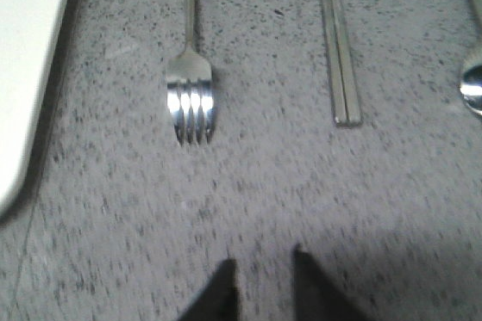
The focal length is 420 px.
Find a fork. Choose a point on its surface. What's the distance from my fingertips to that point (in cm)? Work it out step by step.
Where the fingertips would meet: at (269, 287), depth ≈ 11.7 cm
Fork: at (189, 70), depth ≈ 22.9 cm
Ahead = object depth - fingertip depth = 22.9 - 11.7 = 11.2 cm
Right of the fingertips ≈ -4.0 cm
Down from the fingertips ≈ -8.7 cm
Total distance = √(ahead² + right² + down²) = √(11.2² + (-4.0)² + (-8.7)²) = 14.7 cm
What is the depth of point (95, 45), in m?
0.25
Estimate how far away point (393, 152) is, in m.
0.22
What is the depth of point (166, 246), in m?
0.20
